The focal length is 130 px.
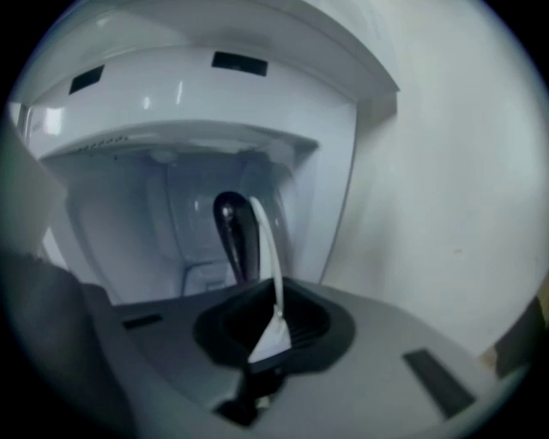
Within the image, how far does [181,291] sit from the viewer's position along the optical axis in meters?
0.22

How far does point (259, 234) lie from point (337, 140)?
0.362ft

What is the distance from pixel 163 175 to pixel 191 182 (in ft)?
0.20

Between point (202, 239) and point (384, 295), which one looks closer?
point (384, 295)

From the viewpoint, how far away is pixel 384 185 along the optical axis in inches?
2.94

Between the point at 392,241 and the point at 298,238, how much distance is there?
72 millimetres

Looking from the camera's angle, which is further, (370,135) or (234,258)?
(234,258)

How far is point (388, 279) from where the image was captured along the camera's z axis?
74mm

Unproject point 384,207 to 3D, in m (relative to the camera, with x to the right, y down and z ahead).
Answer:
(0.077, -0.007, 0.077)

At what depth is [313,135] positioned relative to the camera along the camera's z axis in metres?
0.07

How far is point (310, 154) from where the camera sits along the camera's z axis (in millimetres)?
80

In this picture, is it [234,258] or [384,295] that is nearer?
[384,295]

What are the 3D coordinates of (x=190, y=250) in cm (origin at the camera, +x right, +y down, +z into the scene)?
(-22.7, 9.0, 30.0)

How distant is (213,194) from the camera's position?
0.28 metres

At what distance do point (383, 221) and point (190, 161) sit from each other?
0.33 meters

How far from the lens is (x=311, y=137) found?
0.213 feet

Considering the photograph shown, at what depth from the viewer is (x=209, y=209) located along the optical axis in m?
0.29

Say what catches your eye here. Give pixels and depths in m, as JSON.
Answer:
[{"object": "eggplant", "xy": [236, 235], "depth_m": 0.129}]
